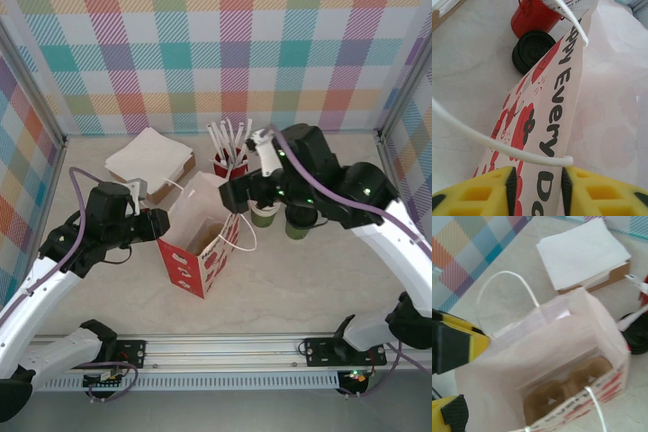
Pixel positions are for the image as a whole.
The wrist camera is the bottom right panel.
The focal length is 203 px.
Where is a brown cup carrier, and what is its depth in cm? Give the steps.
Pixel: (560, 393)
Endpoints: (524, 413), (604, 358)
Size in pixels = √((604 - 524)² + (413 - 358)²) = 97 px
Actual size ≈ 21.2 cm
Distance = focal length · actual size / size in pixels = 203 · 21.2 / 97 = 44.4 cm
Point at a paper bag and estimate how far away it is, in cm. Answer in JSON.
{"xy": [555, 338], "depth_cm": 37.8}
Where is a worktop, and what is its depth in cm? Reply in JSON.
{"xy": [637, 416], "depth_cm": 42.7}
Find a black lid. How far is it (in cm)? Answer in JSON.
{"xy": [640, 334], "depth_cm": 45.5}
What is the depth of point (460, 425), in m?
0.088
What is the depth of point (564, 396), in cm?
43.9
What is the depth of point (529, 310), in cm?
60.9
